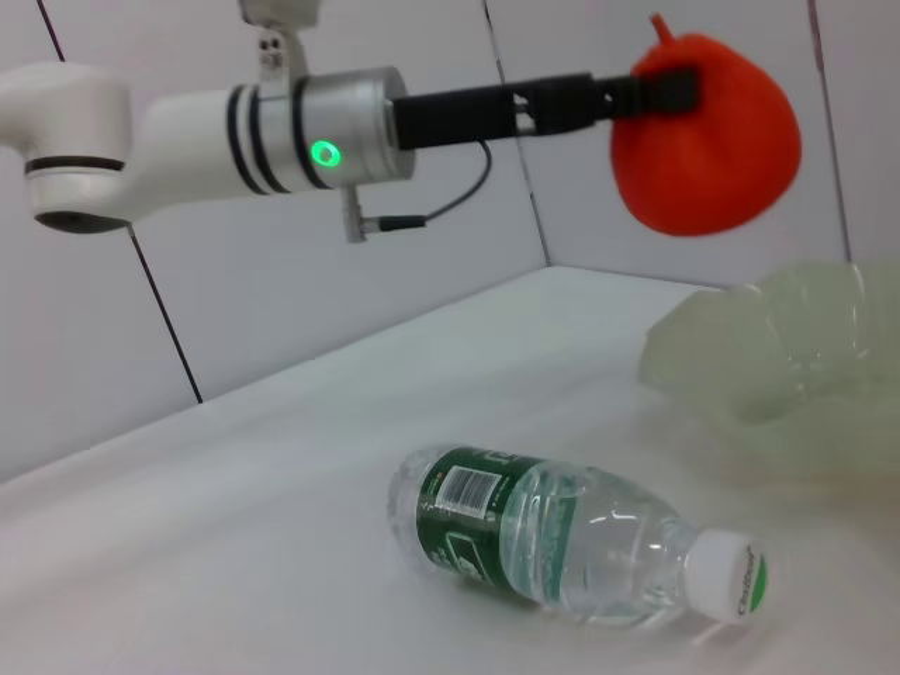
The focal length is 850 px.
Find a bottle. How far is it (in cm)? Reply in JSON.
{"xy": [577, 535], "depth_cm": 34.3}
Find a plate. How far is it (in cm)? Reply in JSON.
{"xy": [767, 353], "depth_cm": 51.4}
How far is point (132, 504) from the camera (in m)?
0.62
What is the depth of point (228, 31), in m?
0.78
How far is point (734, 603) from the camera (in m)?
0.30
